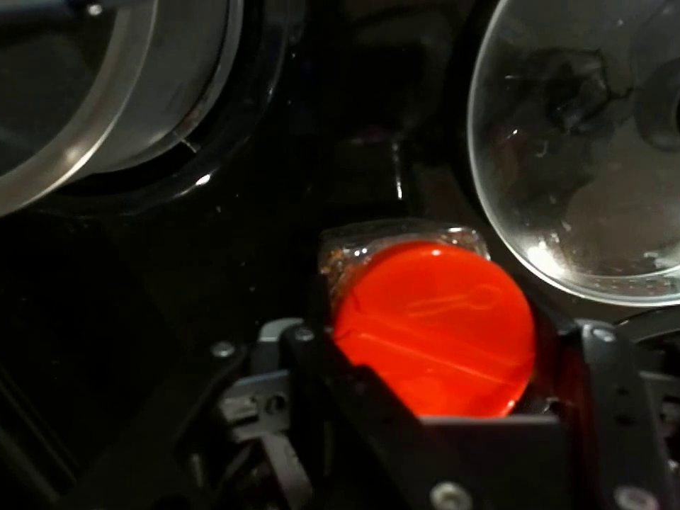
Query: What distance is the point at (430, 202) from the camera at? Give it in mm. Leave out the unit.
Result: 298
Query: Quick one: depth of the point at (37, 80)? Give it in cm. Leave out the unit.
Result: 25.6
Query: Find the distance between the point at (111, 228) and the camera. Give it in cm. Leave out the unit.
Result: 30.1
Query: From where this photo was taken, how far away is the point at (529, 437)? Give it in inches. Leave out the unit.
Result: 3.6
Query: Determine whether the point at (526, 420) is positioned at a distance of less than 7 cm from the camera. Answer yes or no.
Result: No
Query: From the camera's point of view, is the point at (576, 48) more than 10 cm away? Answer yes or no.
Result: Yes
